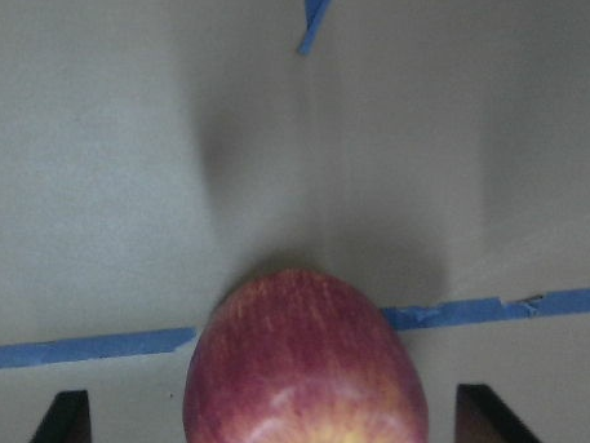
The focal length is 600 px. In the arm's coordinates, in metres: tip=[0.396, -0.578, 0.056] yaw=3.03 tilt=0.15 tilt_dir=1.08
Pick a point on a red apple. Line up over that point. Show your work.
Red apple: at (306, 401)
Where the gripper would land: (268, 380)
Offset right in the image ≈ 0.010 m
Offset up in the image ≈ -0.004 m
Image right, in the arm's axes = (cos(yaw), sin(yaw)) = (cos(3.03), sin(3.03)) = (-0.994, 0.111)
Image up, in the arm's axes = (-sin(yaw), cos(yaw)) = (-0.111, -0.994)
Move = offset right × image right + offset up × image up = 0.010 × (-0.994, 0.111) + (-0.004) × (-0.111, -0.994) = (-0.009, 0.005) m
New position = tip + move = (0.396, -0.578) + (-0.009, 0.005) = (0.387, -0.573) m
Distance to move = √((-0.009)² + 0.005²) = 0.010 m
Lined up to begin with (within 0.02 m)? 0.010 < 0.02, so yes
